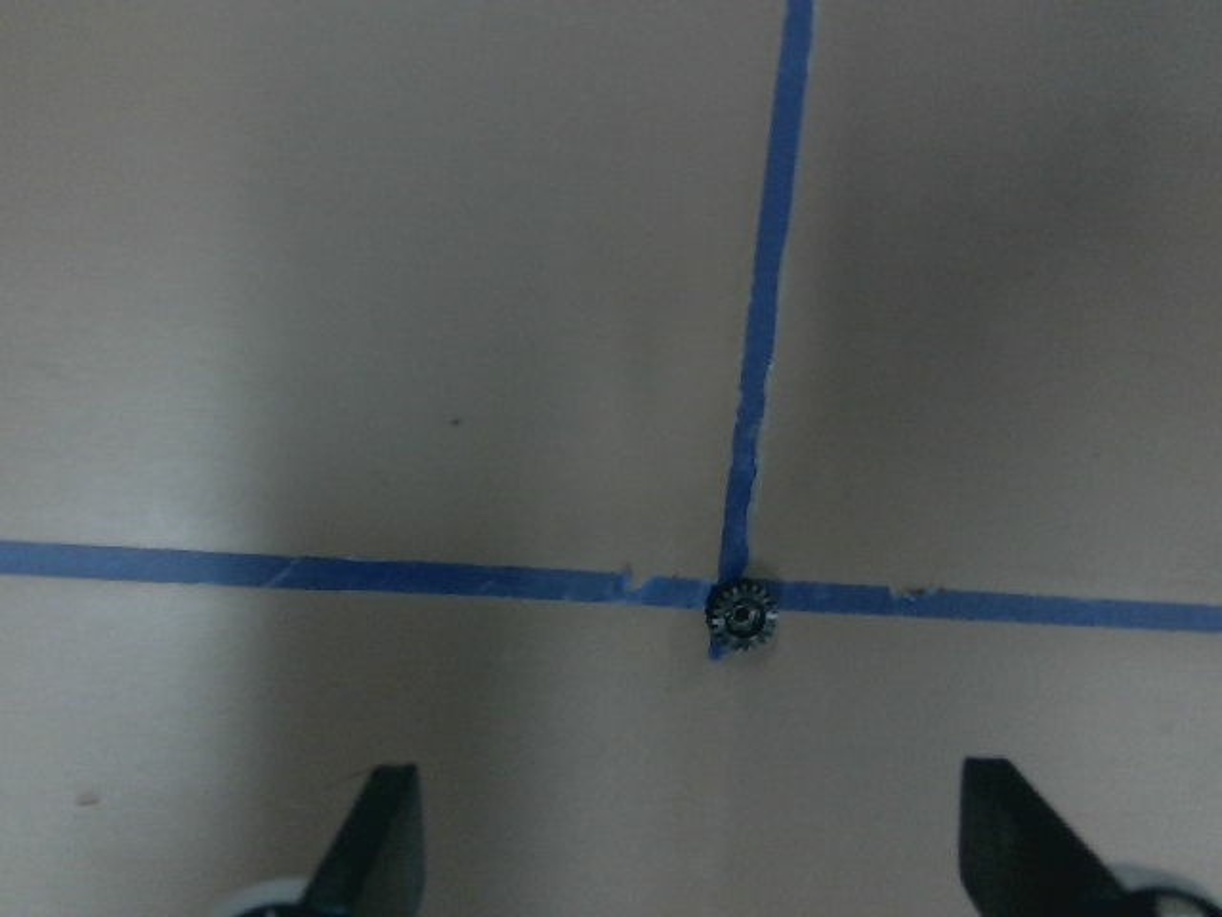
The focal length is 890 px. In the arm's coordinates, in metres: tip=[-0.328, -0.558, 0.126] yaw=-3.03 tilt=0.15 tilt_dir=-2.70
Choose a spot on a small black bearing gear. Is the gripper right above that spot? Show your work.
Small black bearing gear: at (739, 612)
Where the gripper would land: (604, 616)
Offset right in the picture ≈ 0.043 m
Offset up in the picture ≈ 0.001 m
Picture right, in the arm's axes = (cos(yaw), sin(yaw)) = (cos(-3.03), sin(-3.03)) = (-0.994, -0.111)
Picture up, in the arm's axes = (-sin(yaw), cos(yaw)) = (0.111, -0.994)
Move = offset right × picture right + offset up × picture up = 0.043 × (-0.994, -0.111) + 0.001 × (0.111, -0.994) = (-0.043, -0.006) m
Target = tip + move = (-0.328, -0.558) + (-0.043, -0.006) = (-0.371, -0.564) m
Length of the move = √((-0.043)² + (-0.006)²) = 0.043 m
Lined up (within 0.02 m)? 0.043 ≥ 0.02, so no
